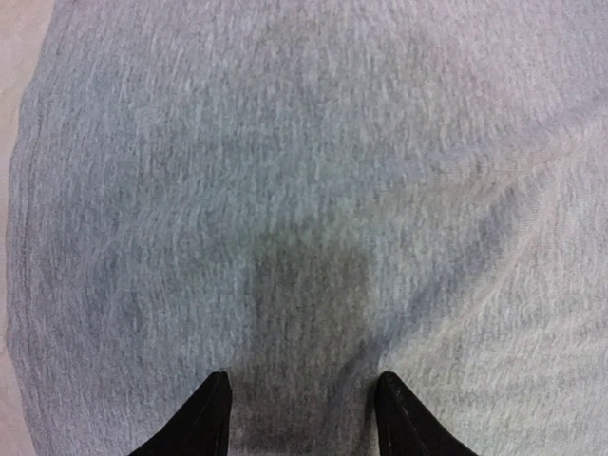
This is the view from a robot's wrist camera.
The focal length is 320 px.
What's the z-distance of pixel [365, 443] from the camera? 92 mm
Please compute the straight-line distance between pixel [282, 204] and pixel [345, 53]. 58 mm
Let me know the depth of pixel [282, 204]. 101 mm
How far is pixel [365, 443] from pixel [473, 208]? 87 mm
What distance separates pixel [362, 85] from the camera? 102 mm
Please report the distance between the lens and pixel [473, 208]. 95 mm
